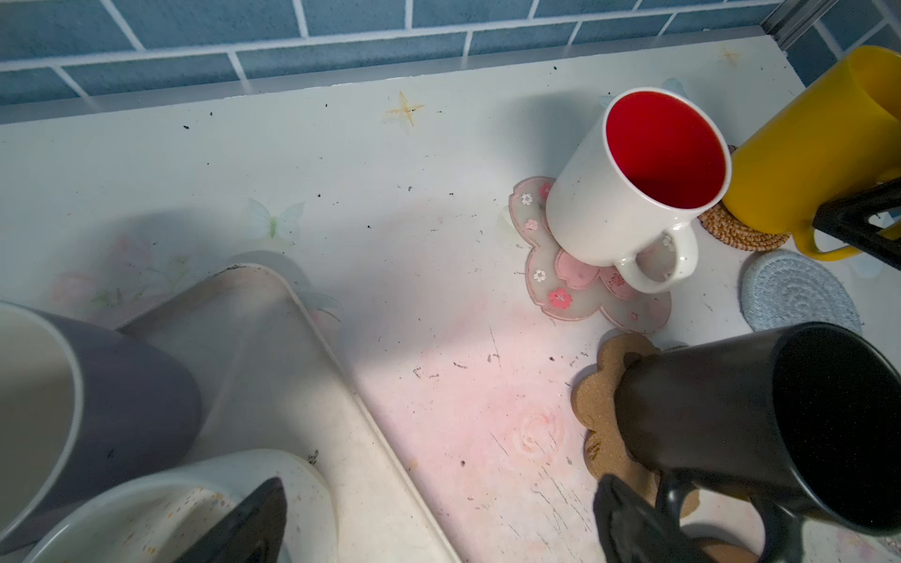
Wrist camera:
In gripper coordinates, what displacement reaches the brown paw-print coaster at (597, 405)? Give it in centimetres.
11.2 cm to the right, 7.6 cm down and 10.6 cm forward
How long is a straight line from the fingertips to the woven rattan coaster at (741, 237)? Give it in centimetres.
34.0 cm
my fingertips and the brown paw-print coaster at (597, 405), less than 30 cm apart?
yes
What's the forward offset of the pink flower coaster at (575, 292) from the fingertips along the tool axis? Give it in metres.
0.162 m
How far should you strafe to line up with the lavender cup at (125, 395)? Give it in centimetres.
13.7 cm to the left
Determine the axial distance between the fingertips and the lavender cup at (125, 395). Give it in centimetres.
4.2 cm
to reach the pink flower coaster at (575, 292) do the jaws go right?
yes
